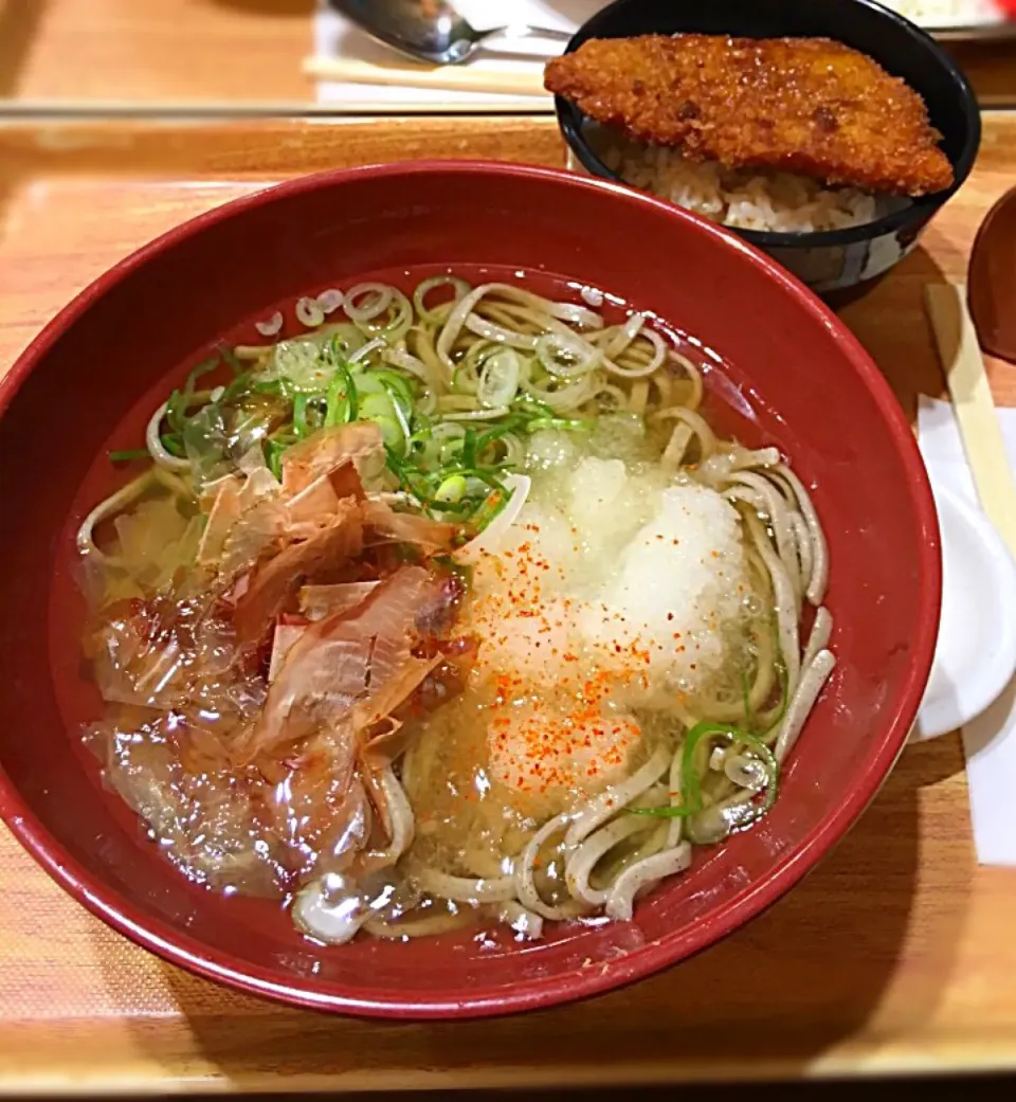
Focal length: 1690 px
[request] 100 cm: is pixel (86, 178) farther than that from the camera?
a. No
b. Yes
[reply] a.
[request] How far away does the sliced green onion @ (695, 777) sit from the point where this was shot?
a. 40 cm
b. 62 cm
[reply] a.
[request] The disposable wooden chopsticks @ (429, 76) is how far from the camera?
a. 346 cm
b. 54 cm
c. 186 cm
d. 100 cm
[reply] b.
[request] Is the separation between pixel (289, 311) and the camera under 20 cm?
a. Yes
b. No
[reply] b.
